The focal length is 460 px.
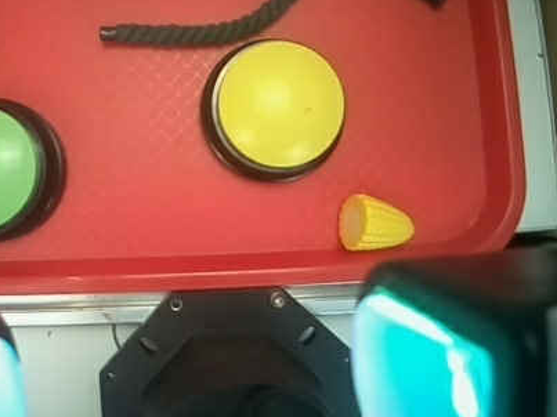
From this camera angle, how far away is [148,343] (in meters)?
0.26

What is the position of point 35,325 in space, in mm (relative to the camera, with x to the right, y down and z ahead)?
(-145, 72, 259)

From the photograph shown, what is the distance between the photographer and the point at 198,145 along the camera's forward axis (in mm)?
271

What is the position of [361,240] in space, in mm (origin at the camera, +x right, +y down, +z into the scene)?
(48, 19, 278)

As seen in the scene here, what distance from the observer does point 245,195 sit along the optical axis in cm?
27.8

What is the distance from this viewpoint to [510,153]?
299mm

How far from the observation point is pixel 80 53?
0.26 metres

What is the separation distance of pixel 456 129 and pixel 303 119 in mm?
117

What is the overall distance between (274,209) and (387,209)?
66 millimetres

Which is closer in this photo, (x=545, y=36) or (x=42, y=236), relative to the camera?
(x=42, y=236)

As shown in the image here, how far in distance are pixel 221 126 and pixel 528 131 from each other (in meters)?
0.22

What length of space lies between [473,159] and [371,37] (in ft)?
0.33

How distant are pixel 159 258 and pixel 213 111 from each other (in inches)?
3.71

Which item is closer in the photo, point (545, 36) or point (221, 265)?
point (221, 265)

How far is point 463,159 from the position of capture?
30.9cm

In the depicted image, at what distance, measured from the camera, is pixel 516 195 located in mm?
301

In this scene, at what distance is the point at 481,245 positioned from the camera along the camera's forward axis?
30.2cm

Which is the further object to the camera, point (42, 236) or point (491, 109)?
point (491, 109)

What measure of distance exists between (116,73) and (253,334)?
17.4 centimetres

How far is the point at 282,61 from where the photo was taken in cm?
24.3

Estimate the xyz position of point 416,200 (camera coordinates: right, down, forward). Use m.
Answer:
(0.086, -0.005, 0.302)
